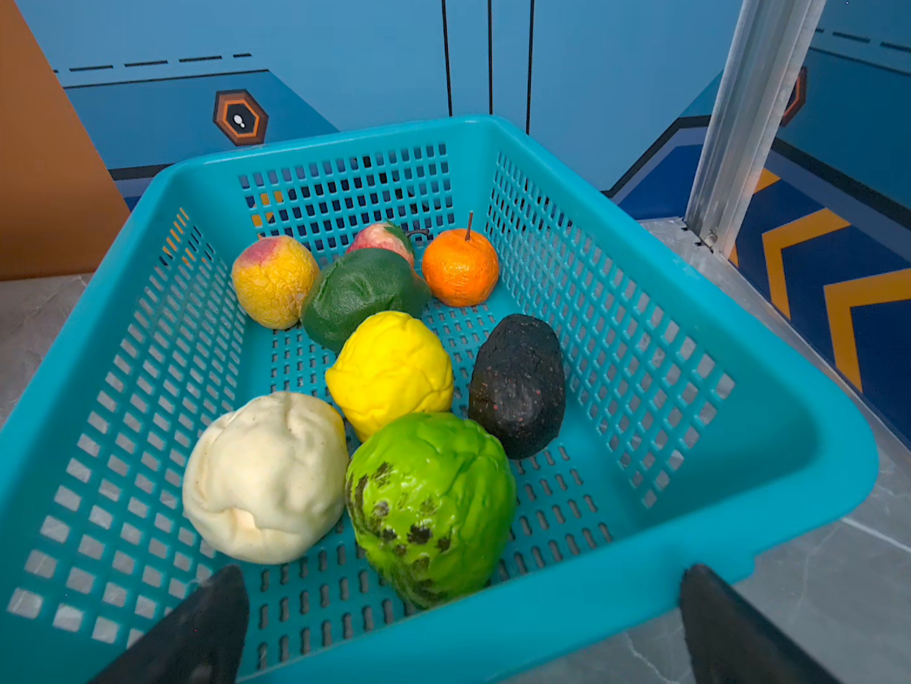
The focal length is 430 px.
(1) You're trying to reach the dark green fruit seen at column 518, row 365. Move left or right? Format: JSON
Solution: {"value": "right"}
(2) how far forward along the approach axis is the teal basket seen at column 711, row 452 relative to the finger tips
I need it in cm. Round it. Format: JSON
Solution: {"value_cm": 7}
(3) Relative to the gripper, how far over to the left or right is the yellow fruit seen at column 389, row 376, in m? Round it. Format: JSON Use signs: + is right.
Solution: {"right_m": -0.04}
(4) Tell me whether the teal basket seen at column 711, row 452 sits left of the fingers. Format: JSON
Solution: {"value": false}
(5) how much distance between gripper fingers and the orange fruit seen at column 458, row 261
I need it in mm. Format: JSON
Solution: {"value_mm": 234}
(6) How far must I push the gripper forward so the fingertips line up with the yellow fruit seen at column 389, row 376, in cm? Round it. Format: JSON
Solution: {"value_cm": 11}
